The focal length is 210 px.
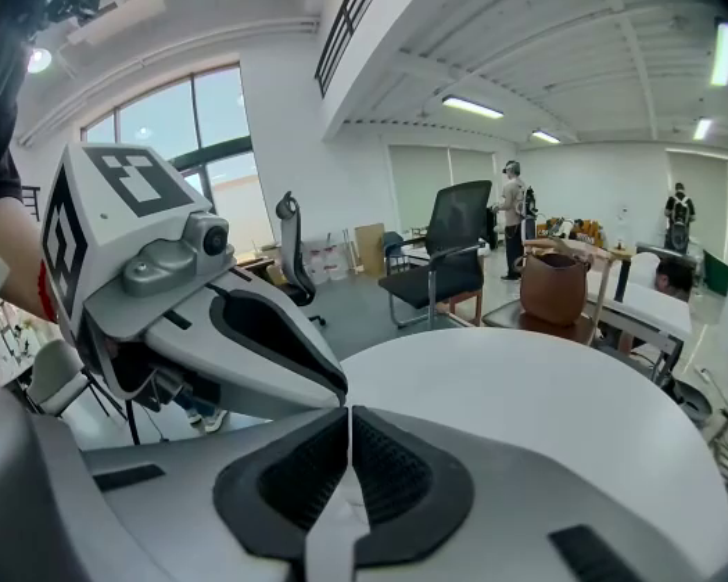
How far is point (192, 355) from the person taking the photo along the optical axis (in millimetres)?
69

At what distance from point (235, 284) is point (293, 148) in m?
4.008

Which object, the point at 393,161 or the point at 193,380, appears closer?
the point at 193,380

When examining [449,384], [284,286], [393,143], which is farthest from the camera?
[393,143]

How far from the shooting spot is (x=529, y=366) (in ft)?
0.757

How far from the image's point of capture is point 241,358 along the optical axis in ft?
0.277

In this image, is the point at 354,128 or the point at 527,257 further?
the point at 354,128

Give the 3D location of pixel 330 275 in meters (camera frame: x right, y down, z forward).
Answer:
(-0.538, -0.263, 3.364)

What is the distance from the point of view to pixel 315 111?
3025mm

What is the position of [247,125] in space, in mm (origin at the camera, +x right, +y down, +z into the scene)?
(-1959, -2928, 2820)

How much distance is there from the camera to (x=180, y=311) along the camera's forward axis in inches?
3.18

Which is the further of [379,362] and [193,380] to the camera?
[379,362]

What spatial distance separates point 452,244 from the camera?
1.189 meters

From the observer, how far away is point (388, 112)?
2989mm

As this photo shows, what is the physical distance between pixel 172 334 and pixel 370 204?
410.5 centimetres

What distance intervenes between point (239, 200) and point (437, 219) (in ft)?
11.184

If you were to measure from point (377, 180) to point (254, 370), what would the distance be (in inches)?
167.39

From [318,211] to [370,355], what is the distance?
3.644 m

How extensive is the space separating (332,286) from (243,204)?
2191 mm

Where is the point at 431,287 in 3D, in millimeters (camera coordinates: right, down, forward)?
(324, -18, 981)

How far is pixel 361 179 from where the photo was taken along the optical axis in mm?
3635

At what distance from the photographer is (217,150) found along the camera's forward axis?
2.782 m

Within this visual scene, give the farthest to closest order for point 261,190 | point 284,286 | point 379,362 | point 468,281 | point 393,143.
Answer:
1. point 393,143
2. point 261,190
3. point 284,286
4. point 468,281
5. point 379,362
